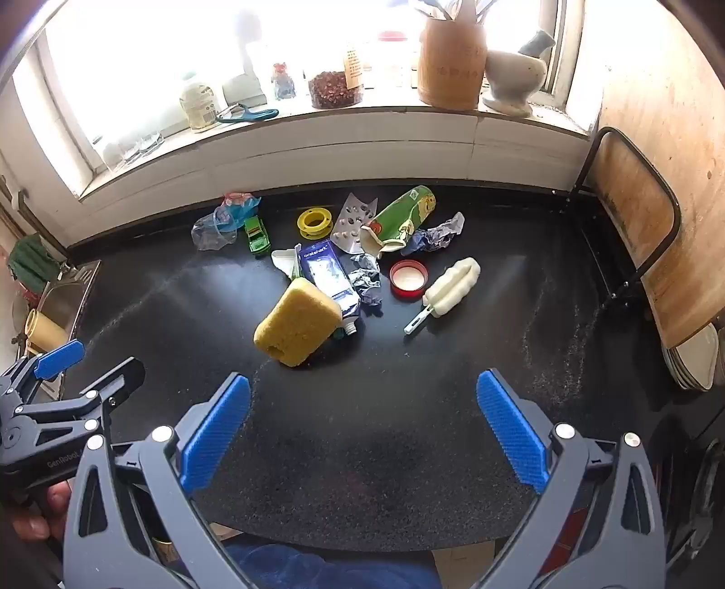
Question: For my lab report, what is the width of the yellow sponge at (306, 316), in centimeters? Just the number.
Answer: 6.4

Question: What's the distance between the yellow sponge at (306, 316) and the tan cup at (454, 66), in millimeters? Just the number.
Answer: 360

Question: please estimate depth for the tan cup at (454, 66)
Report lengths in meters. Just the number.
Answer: 0.250

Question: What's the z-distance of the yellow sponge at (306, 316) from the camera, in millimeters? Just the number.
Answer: 279

